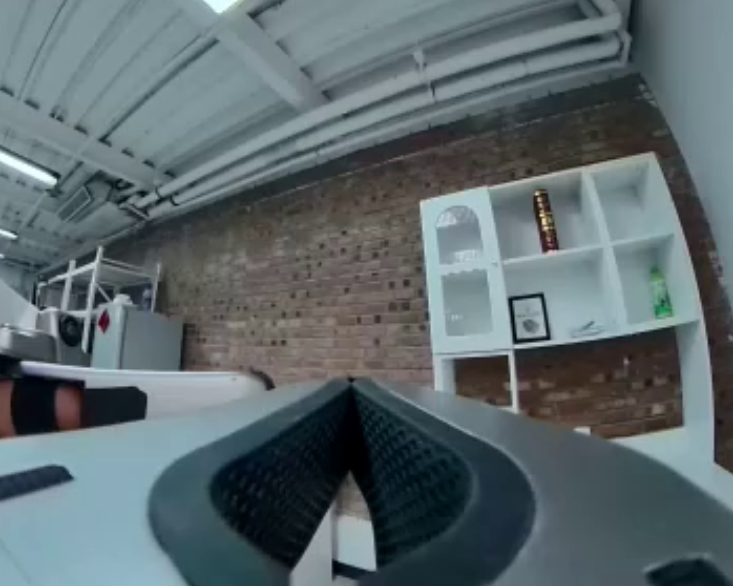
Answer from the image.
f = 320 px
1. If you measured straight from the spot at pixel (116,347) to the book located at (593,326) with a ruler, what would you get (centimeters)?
Looks like 271.5 centimeters.
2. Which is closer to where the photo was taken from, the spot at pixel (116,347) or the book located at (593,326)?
That would be the book located at (593,326).
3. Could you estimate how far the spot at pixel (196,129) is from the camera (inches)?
Roughly 83.3 inches from the viewpoint.
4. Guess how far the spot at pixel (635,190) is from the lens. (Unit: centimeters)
That's 112.1 centimeters.
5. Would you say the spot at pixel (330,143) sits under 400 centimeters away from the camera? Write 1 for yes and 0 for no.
1
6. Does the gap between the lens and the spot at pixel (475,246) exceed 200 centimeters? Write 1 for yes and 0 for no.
0
